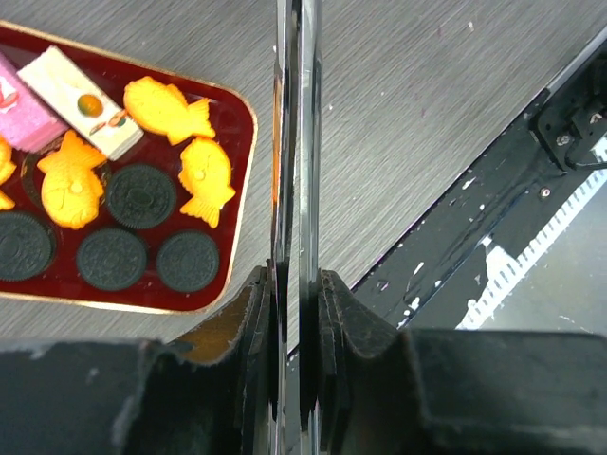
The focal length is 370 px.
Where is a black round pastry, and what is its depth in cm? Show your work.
Location: (142, 193)
Edge pixels: (106, 196), (175, 196)
Span in the image = 175 - 106 = 69 px
Actual span ≈ 4.5 cm
Distance from the camera = focal length · actual span / span in the image = 370 · 4.5 / 69 = 24.1 cm
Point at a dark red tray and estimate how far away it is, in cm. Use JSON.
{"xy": [22, 45], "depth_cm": 23.6}
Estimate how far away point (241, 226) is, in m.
0.295
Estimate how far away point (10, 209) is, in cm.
24.3
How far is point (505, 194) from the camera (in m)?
0.366
